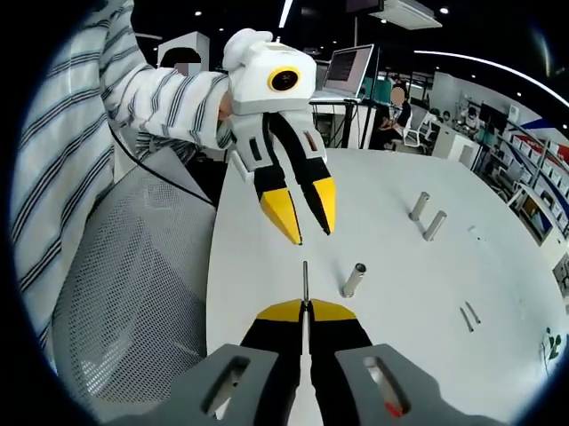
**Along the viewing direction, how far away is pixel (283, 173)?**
0.152 m

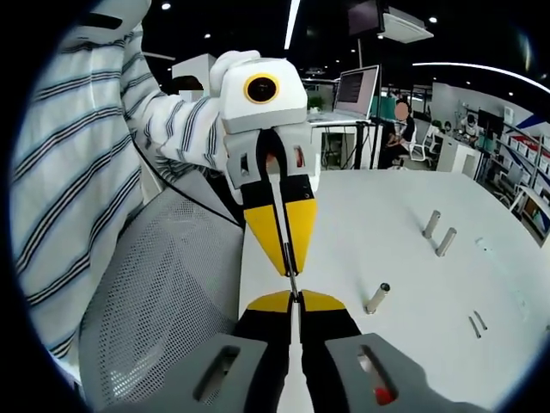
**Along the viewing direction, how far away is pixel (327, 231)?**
0.366 m

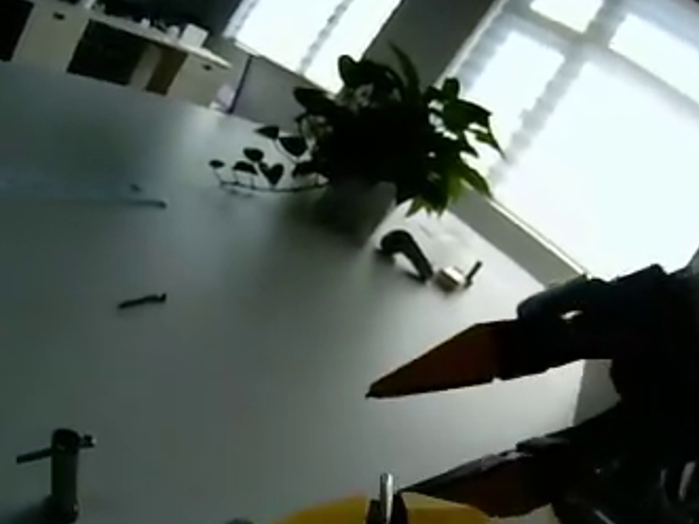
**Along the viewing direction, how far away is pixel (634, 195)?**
1.991 m

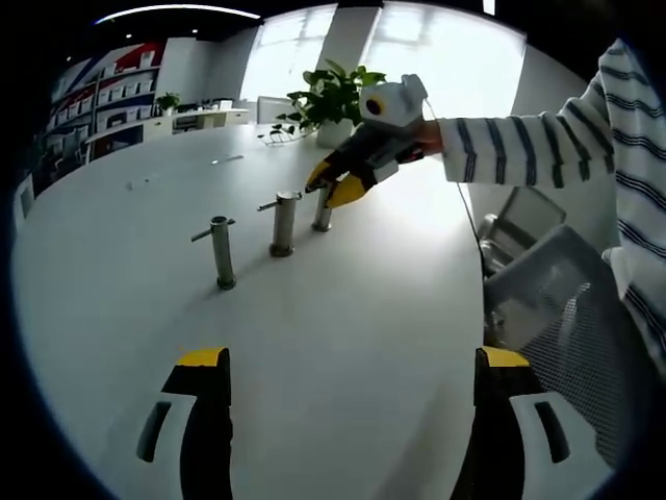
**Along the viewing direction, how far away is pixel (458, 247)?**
0.360 m

